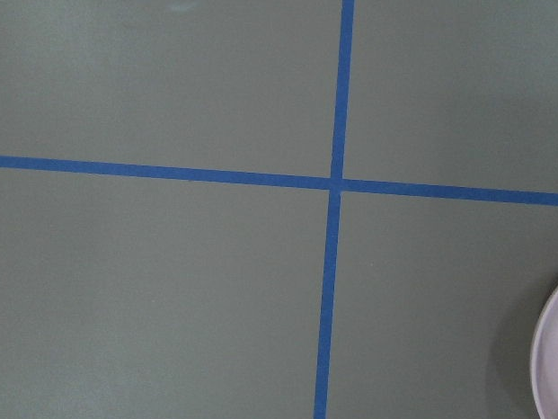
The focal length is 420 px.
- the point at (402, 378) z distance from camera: 0.339 m.
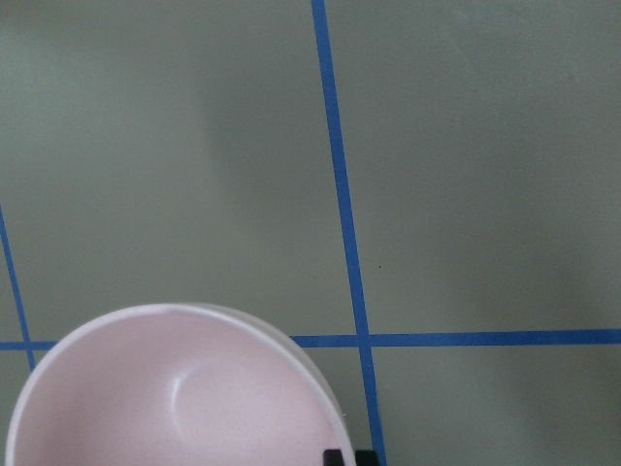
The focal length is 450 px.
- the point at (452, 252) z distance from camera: 0.317 m.
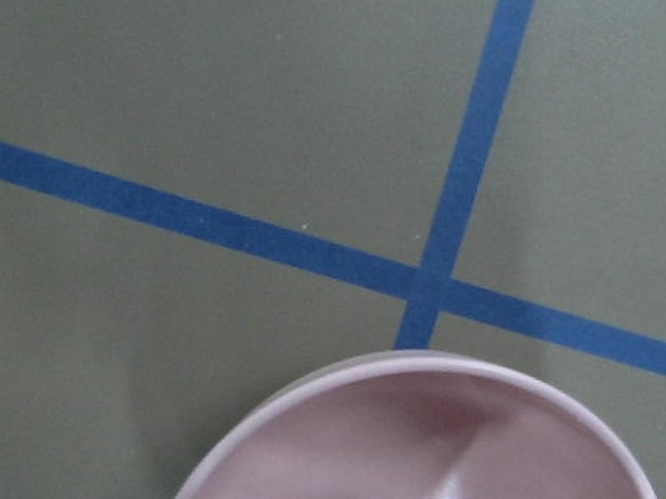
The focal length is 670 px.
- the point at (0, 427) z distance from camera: 0.198 m.
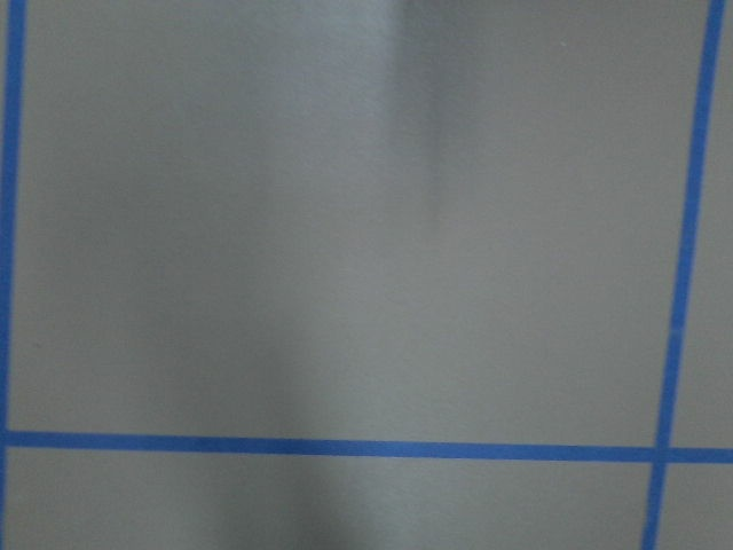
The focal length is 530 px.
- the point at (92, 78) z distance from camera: 0.296 m.
